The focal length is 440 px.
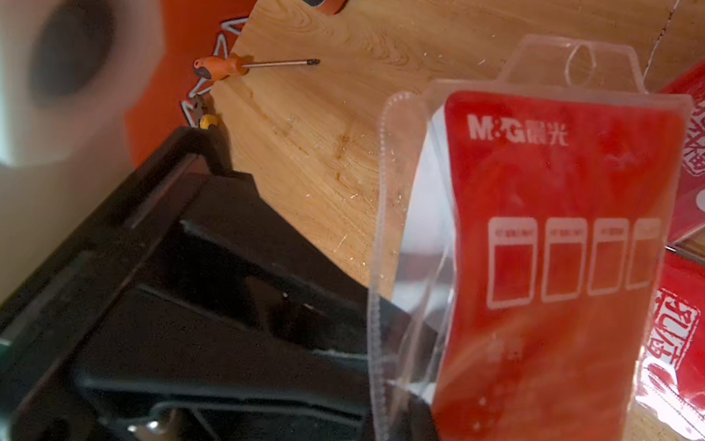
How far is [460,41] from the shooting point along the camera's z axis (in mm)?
378

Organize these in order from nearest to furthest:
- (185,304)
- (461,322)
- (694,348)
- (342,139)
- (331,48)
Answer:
1. (461,322)
2. (185,304)
3. (694,348)
4. (342,139)
5. (331,48)

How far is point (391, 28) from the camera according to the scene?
17.44 inches

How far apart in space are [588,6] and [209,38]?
57.5 centimetres

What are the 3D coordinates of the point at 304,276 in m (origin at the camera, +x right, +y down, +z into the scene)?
(-0.013, 0.014, 0.126)

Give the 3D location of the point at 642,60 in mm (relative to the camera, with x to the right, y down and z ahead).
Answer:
(195, -100, 270)

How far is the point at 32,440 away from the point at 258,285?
0.055 meters

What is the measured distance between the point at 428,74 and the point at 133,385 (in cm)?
35.2

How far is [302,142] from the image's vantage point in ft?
1.648

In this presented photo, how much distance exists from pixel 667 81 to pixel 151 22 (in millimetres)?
298

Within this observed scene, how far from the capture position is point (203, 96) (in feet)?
2.288

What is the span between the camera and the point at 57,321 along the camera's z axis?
106mm

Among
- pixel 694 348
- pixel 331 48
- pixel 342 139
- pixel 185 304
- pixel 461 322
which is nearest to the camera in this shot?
pixel 461 322

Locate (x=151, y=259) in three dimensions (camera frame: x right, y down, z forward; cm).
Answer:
(-4.9, 0.8, 11.7)

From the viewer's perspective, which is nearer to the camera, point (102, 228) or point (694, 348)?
point (102, 228)

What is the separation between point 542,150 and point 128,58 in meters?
0.083

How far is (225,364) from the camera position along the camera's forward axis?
10.8 cm

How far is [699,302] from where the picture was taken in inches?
8.62

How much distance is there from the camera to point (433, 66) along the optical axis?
0.394 metres

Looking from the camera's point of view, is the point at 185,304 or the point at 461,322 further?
the point at 185,304

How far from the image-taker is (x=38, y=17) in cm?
6.3

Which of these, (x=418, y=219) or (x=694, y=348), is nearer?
(x=418, y=219)

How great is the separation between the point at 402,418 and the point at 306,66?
0.496 m
